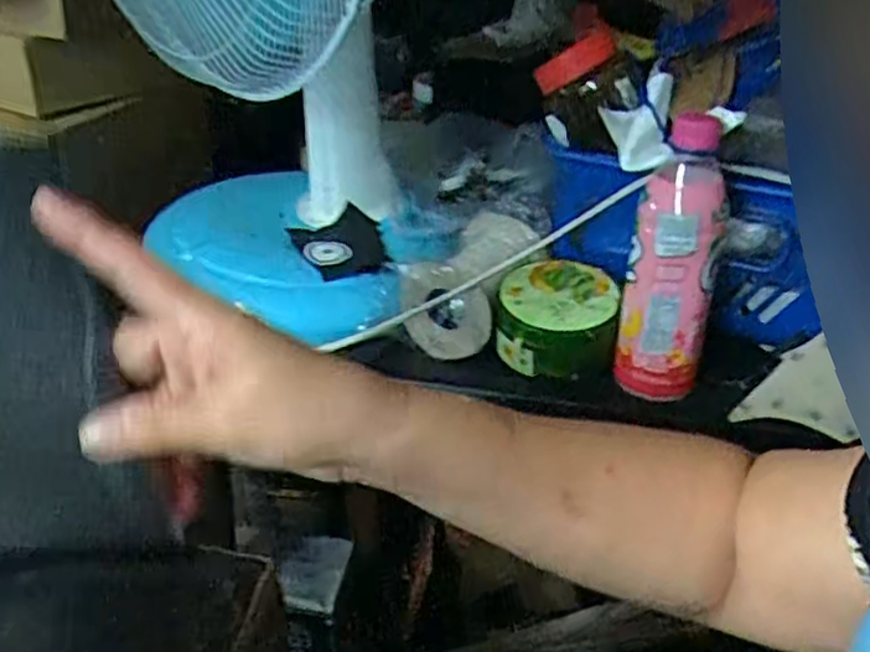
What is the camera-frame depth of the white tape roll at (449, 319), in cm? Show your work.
Edge pixels: (446, 265), (446, 360)
Actual size across the view ≈ 7.9 cm
Size in the image = 360 - 265 = 95 px
Focal length ≈ 780 px
Depth = focal length × actual size / size in the image = 780 × 7.9 / 95 = 64.9 cm
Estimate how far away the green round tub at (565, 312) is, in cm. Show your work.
Edge pixels: (495, 319), (618, 319)
Actual size across the view ≈ 10.1 cm
Size in the image = 618 - 495 = 123 px
Depth = focal length × actual size / size in the image = 780 × 10.1 / 123 = 64.0 cm
